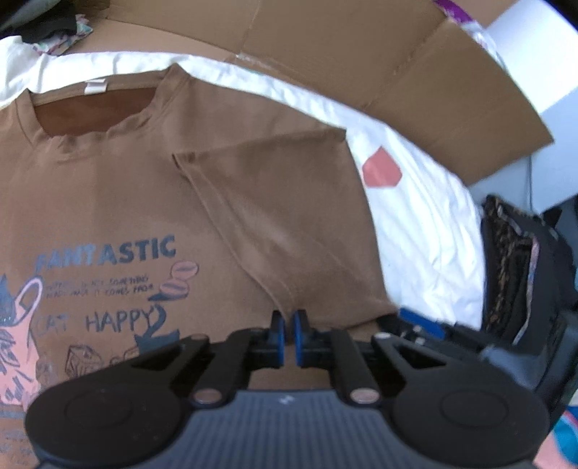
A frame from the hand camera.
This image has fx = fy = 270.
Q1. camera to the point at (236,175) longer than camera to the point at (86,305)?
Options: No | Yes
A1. Yes

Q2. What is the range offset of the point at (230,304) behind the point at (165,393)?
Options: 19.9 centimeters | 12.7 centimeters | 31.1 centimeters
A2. 12.7 centimeters

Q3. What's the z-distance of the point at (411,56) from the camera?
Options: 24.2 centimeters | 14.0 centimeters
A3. 24.2 centimeters

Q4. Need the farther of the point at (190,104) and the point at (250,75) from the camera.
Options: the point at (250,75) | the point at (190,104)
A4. the point at (250,75)

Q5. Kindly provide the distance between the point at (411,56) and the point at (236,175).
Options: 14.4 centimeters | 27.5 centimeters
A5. 27.5 centimeters

